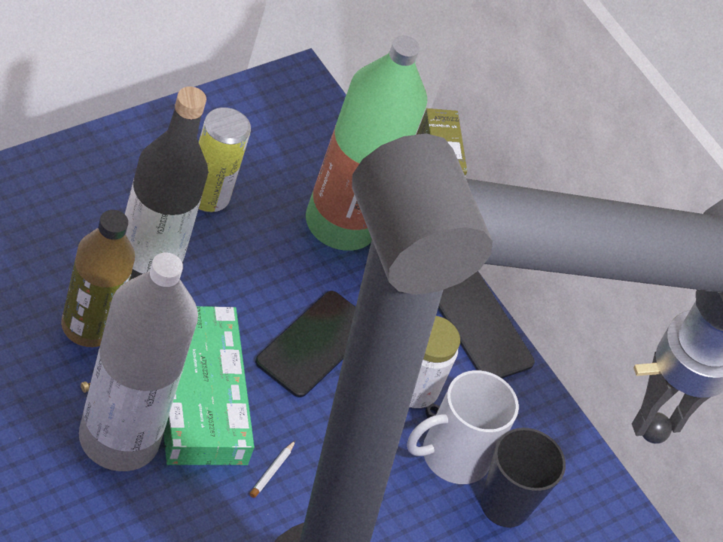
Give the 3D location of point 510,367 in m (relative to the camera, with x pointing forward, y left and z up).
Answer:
(2.696, -0.172, -0.111)

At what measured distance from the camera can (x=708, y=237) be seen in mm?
2009

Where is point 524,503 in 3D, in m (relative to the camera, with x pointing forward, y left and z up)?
(2.520, -0.175, -0.250)

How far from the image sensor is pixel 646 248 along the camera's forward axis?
196.3 centimetres

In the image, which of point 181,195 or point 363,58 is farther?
point 363,58

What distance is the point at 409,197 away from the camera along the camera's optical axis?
71.53 inches

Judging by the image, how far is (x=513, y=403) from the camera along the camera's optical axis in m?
2.550

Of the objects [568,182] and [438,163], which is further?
[568,182]

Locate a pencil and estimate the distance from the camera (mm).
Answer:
(271,470), 2537 mm

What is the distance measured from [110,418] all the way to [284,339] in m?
0.285

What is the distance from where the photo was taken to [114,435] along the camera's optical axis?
2449 millimetres

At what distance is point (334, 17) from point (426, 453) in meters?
1.509

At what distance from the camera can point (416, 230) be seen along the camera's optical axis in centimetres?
180.1

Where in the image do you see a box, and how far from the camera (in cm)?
(211, 397), 254.0 cm

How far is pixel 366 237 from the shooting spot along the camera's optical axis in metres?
2.746

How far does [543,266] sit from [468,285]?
2.744 ft

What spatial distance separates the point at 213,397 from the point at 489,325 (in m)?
0.368

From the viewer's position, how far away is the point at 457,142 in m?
2.647
